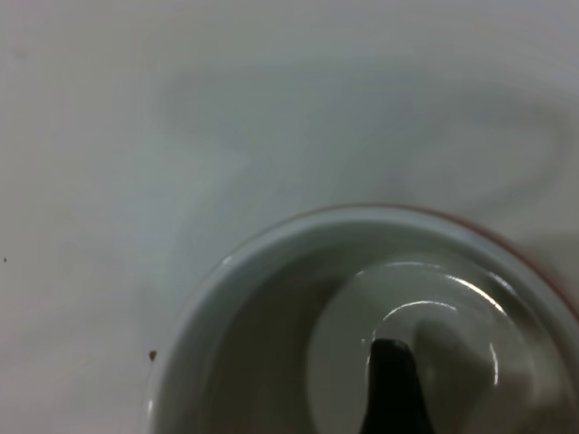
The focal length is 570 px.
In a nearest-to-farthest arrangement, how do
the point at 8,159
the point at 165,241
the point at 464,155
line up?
1. the point at 464,155
2. the point at 165,241
3. the point at 8,159

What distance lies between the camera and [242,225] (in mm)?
152

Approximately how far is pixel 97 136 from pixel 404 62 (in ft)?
0.297

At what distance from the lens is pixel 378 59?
0.146 metres

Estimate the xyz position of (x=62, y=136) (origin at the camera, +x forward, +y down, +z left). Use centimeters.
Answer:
(17.5, -2.5, 6.9)

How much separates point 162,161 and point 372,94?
0.061 m

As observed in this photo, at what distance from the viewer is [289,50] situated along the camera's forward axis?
0.504 feet

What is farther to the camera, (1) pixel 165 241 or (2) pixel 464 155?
(1) pixel 165 241

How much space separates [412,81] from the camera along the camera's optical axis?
0.142m

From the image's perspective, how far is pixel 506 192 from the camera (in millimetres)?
133

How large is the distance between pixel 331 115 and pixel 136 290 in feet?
0.236

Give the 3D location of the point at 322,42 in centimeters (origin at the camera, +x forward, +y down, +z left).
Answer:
(15.1, -4.6, -0.9)

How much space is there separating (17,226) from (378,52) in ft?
0.391

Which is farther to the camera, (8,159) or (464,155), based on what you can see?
(8,159)

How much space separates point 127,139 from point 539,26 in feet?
0.367

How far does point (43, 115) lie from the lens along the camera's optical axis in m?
0.178

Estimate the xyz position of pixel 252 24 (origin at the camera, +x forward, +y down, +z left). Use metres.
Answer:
(0.158, -0.053, 0.010)

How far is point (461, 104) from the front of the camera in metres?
0.138

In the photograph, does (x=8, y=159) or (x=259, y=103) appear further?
(x=8, y=159)

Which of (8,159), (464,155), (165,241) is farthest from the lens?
(8,159)

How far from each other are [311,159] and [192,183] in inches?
1.35

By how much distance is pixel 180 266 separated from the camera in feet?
0.515

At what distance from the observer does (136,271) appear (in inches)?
6.33
